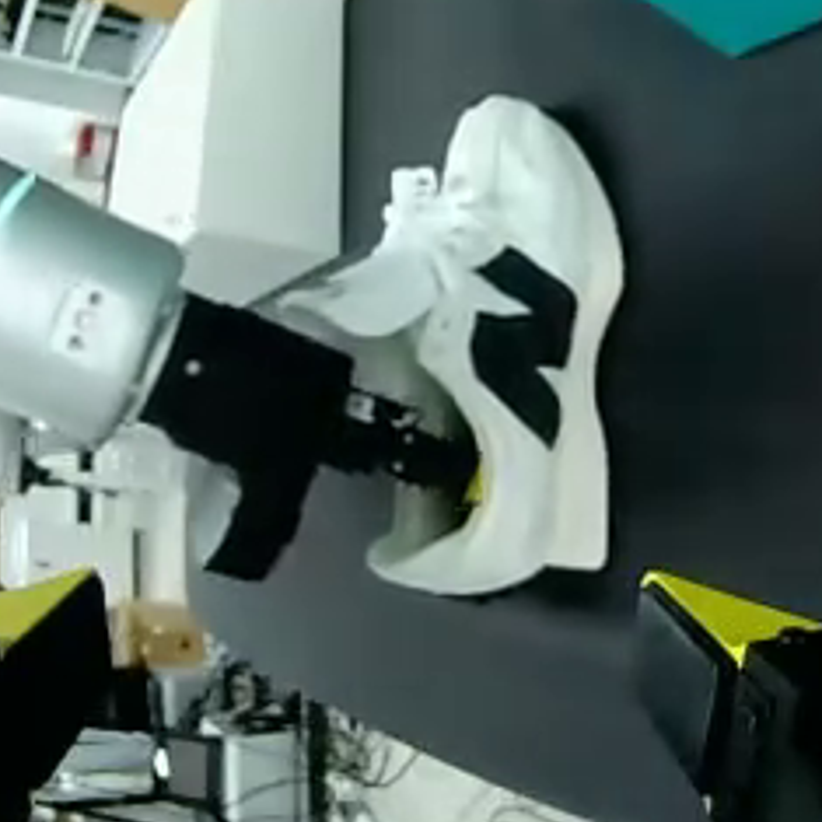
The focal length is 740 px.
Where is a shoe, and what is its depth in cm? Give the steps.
Pixel: (498, 267)
Endpoints: (422, 168), (547, 565)
Size in the image = sqrt((547 - 422)^2 + (565 - 168)^2) = 416 px
Physical size ≈ 23.1 cm
Distance = focal length * physical size / size in the image = 740 * 23.1 / 416 = 41.1 cm
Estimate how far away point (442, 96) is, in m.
0.57
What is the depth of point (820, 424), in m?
0.28
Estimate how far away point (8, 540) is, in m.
3.80
